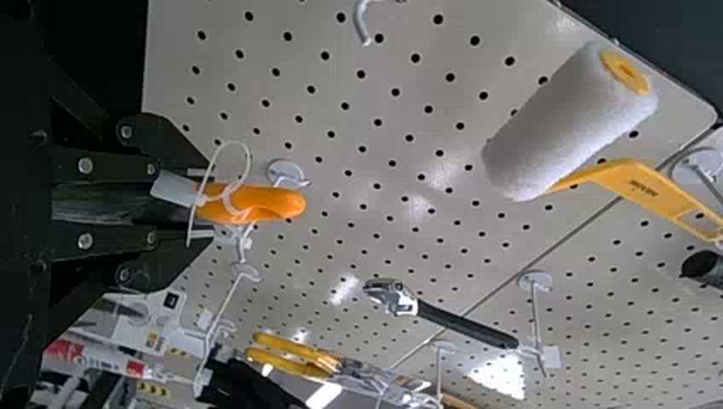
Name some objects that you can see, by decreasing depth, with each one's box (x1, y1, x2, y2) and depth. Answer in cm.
- metal pegboard hook: [430, 339, 457, 402], 50.0 cm
- yellow handled pliers: [246, 332, 343, 380], 39.3 cm
- metal pegboard hook: [517, 271, 552, 377], 38.8 cm
- metal pegboard hook: [184, 264, 261, 395], 38.8 cm
- metal pegboard hook: [230, 158, 312, 283], 33.3 cm
- white paint roller: [483, 43, 658, 201], 15.1 cm

